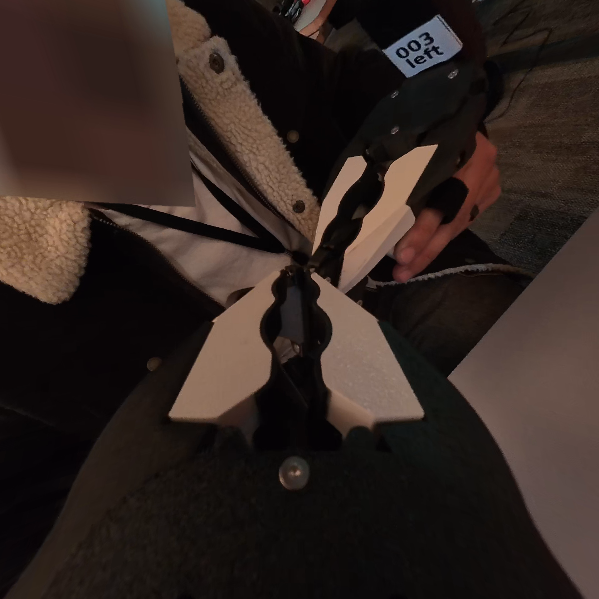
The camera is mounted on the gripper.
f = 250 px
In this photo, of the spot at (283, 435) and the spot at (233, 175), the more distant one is the spot at (283, 435).
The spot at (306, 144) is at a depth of 11.6in.
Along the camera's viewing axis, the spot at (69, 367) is 9.3in out.
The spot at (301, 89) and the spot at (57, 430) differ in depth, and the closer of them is the spot at (57, 430).
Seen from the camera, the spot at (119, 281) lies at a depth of 10.4in.
